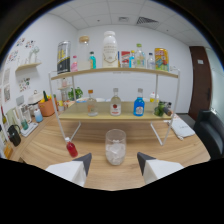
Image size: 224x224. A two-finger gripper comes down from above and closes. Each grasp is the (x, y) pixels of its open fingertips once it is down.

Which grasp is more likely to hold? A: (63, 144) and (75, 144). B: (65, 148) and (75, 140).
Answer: A

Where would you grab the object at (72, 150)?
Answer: [[62, 143], [76, 145]]

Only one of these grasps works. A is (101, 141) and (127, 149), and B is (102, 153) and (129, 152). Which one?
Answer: A

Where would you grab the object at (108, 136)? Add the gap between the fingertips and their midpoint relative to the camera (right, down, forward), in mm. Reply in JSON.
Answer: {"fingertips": [[102, 142], [128, 142]], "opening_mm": 82, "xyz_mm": [12, 95, 266]}

